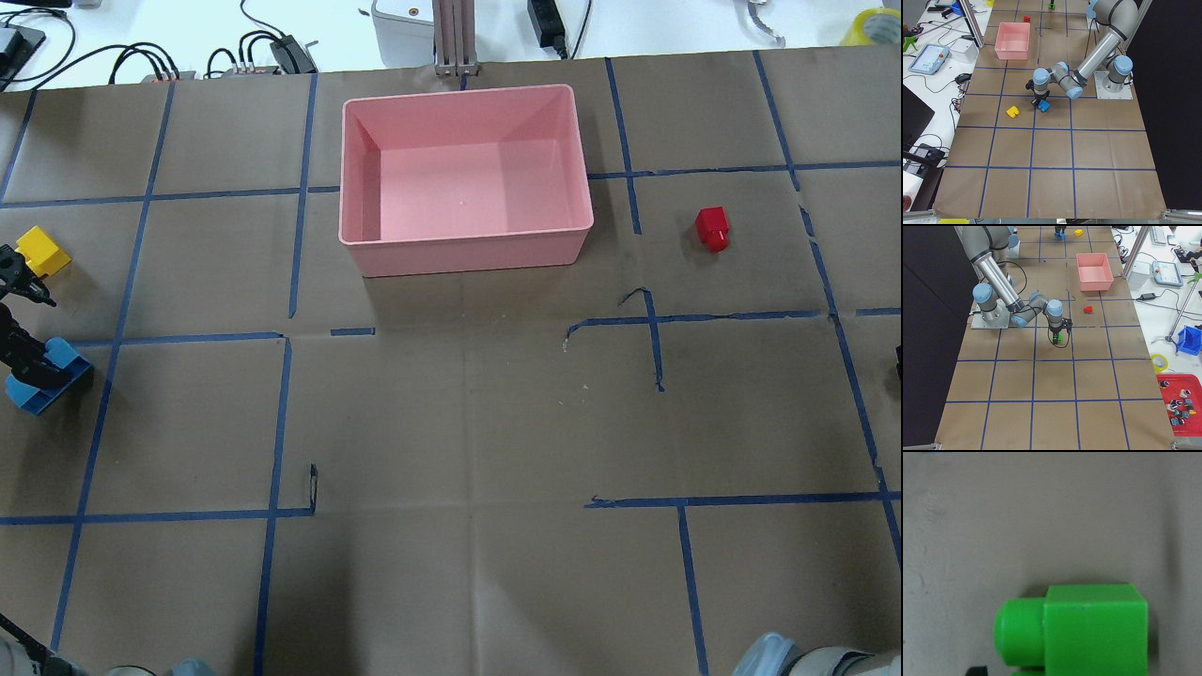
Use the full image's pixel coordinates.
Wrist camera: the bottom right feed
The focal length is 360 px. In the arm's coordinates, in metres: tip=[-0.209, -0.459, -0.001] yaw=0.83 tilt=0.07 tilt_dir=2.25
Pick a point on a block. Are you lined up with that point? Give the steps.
Block: pixel (1091, 656)
Where the gripper would land: (1096, 673)
Gap right in the image ≈ -0.003 m
Gap up in the image ≈ 0.017 m
Image right, in the arm's axes = (cos(yaw), sin(yaw)) = (cos(0.83), sin(0.83)) = (0.675, 0.738)
Image up, in the arm's axes = (-sin(yaw), cos(yaw)) = (-0.738, 0.675)
Move = gap right × image right + gap up × image up = -0.003 × (0.675, 0.738) + 0.017 × (-0.738, 0.675) = (-0.015, 0.009) m
Target = tip + move = (-0.209, -0.459) + (-0.015, 0.009) = (-0.224, -0.450) m
Length of the move = √((-0.015)² + 0.009²) = 0.017 m
Lined up (within 0.02 m)? 0.017 < 0.02, so yes
